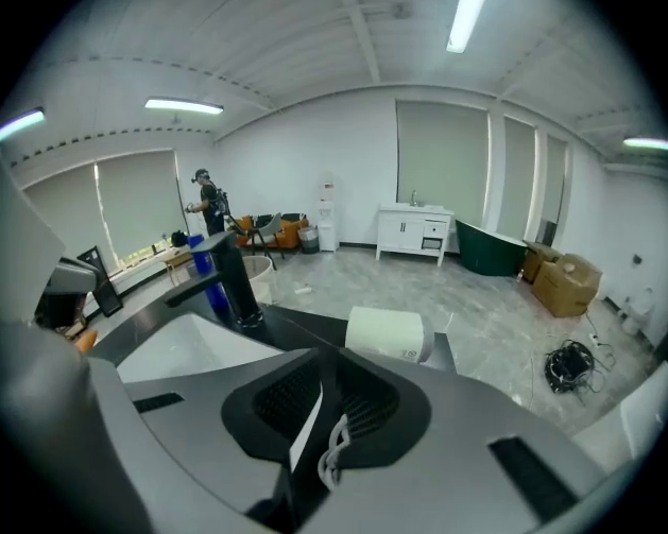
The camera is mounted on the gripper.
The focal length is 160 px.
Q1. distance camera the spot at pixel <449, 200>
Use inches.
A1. The spot at pixel <449, 200> sits about 82.4 inches away.

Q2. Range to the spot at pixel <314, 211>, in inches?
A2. 111.8 inches or so.

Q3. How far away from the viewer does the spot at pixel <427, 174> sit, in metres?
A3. 2.057 metres from the camera.

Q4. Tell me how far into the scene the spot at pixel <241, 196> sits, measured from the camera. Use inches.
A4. I'd estimate 124.6 inches.

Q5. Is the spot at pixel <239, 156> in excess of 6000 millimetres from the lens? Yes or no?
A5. No

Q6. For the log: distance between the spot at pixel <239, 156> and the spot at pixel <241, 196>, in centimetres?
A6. ~89.3 centimetres

